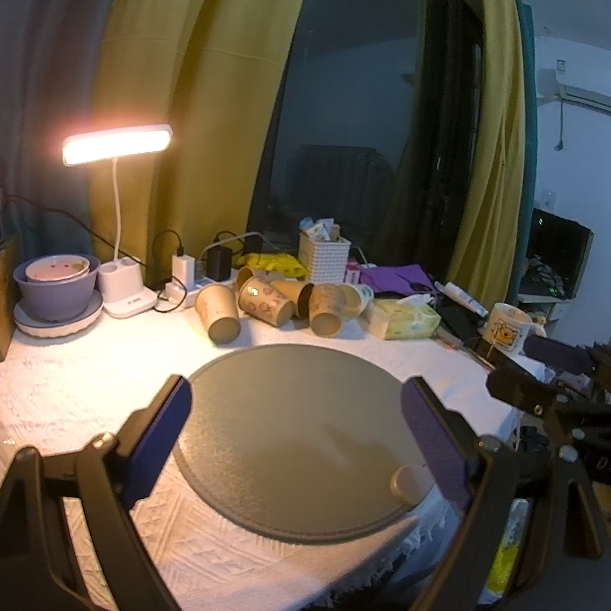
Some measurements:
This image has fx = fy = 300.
Query: Judging by the image, how wide do you think the plain tan cup located at x=214, y=303 is?
Result: About 0.06 m
Query: Tell which is farther away: the purple bowl or the desk lamp.
Result: The desk lamp
Query: What's the depth of the plain tan cup located at x=214, y=303 in this frame?
Result: About 0.46 m
